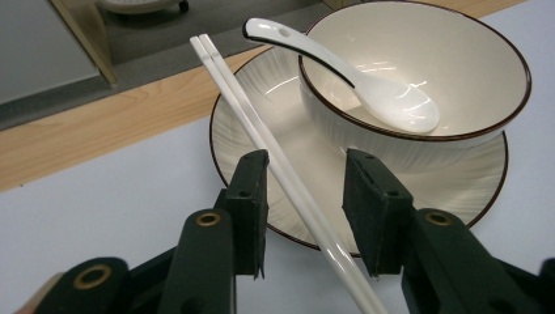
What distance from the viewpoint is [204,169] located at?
19.8 centimetres

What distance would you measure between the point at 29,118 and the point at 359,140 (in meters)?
1.414

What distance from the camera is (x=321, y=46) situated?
5.98 inches

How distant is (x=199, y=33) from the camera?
1422 mm

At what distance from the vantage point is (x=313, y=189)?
0.175 m

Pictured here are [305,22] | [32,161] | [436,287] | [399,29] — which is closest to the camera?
[436,287]

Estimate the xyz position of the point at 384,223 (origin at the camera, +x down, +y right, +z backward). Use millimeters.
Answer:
(17, 28, -73)

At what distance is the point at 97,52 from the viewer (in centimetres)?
114.4

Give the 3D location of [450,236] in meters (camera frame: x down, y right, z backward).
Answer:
(0.018, 0.039, -0.063)

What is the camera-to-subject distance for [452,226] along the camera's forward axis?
0.216 feet

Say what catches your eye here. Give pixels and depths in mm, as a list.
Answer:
- bowl (460, 67): 166 mm
- chopsticks (288, 174): 148 mm
- spoon (385, 98): 177 mm

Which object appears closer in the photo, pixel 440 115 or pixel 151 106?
pixel 440 115

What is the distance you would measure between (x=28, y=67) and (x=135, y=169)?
4.025 ft

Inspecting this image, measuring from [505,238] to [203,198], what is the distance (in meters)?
0.180

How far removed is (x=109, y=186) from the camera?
0.195 meters

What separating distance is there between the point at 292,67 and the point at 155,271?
19.2 cm

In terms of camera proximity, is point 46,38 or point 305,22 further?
point 305,22

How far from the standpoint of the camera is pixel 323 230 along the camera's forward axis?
13.1cm
